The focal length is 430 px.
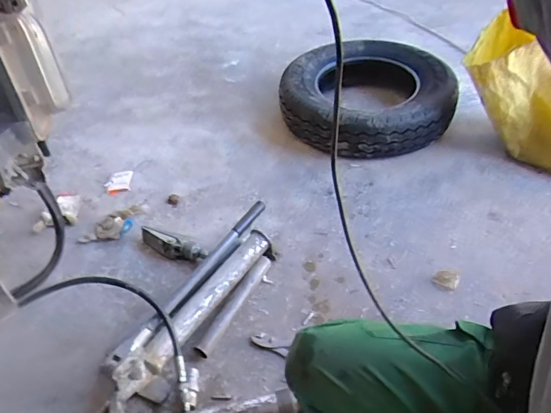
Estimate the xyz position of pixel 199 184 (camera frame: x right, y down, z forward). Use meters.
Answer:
(-0.245, -0.070, 1.381)

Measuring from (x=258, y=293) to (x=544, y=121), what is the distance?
3.214 ft

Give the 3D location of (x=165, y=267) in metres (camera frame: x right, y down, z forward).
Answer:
(-0.291, 0.161, 1.132)

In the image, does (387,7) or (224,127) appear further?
(387,7)

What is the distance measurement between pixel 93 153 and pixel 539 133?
143.1 centimetres

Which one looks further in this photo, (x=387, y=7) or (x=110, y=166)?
(x=387, y=7)

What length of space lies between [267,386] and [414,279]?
17.68 inches

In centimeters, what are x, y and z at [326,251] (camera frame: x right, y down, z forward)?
(13.6, 12.1, 115.0)

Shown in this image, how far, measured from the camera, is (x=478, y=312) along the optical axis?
0.990 metres

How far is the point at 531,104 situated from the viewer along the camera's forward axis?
4.103ft

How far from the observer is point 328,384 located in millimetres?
581

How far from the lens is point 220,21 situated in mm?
2028

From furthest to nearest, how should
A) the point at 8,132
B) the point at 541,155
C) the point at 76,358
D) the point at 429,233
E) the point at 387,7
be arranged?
the point at 387,7
the point at 541,155
the point at 429,233
the point at 76,358
the point at 8,132

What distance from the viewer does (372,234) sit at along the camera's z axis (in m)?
1.183

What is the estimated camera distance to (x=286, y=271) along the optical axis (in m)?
1.106

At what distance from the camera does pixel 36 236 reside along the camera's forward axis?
1232mm

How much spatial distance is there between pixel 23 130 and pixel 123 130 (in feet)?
3.647

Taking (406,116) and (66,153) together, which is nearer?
(406,116)

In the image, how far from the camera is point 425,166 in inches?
53.31

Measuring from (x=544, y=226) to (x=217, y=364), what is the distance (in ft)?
3.031

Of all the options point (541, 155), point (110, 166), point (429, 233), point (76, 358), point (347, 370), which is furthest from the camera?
point (110, 166)

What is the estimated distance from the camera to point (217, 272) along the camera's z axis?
102.6 centimetres

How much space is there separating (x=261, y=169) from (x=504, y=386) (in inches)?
39.74
